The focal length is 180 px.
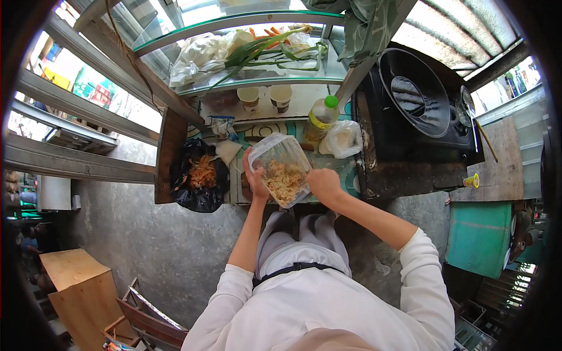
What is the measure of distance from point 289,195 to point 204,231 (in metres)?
1.196

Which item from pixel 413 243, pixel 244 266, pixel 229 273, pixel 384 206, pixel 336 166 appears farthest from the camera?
pixel 384 206

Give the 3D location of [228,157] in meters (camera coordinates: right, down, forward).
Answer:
(-0.182, -0.053, 0.596)

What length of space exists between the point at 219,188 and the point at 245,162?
17.2cm

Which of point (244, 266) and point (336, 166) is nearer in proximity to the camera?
point (244, 266)

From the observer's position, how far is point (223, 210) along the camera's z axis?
1423 millimetres

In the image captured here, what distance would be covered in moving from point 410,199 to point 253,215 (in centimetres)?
181.3

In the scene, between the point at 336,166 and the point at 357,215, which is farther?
the point at 336,166

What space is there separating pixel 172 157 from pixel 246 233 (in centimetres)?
35.2

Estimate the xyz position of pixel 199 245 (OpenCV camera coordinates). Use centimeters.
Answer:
(-73.7, 65.4, 139.9)

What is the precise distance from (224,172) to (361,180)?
1.580ft

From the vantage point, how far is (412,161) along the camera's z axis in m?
0.640

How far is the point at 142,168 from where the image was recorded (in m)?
0.462

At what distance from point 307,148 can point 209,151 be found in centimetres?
33.7

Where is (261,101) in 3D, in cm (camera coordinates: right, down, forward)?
(-7.1, -25.6, 60.7)

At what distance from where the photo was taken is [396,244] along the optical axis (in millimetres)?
296

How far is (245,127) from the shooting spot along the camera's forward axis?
62.9 cm

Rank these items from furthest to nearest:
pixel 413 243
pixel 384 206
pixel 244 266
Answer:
pixel 384 206 → pixel 244 266 → pixel 413 243

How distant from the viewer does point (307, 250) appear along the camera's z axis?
409mm

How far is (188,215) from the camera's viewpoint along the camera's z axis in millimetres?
1394

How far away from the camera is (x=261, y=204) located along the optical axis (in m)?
0.443

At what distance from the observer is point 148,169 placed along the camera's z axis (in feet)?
1.529
